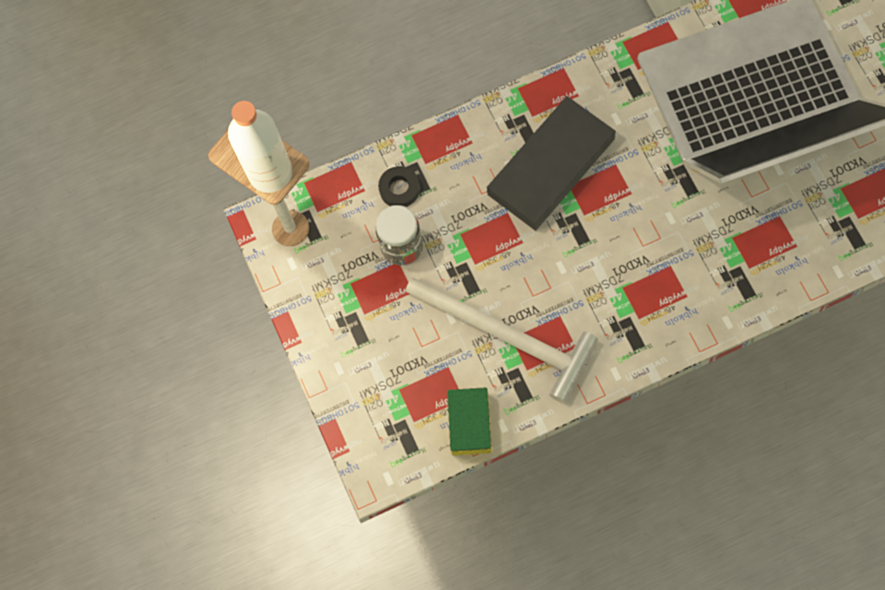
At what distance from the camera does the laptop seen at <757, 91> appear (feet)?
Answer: 7.7
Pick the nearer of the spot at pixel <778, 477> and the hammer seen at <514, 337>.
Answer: hammer seen at <514, 337>
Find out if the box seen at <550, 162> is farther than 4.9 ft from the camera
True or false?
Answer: True.
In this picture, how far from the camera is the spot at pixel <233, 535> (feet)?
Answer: 9.7
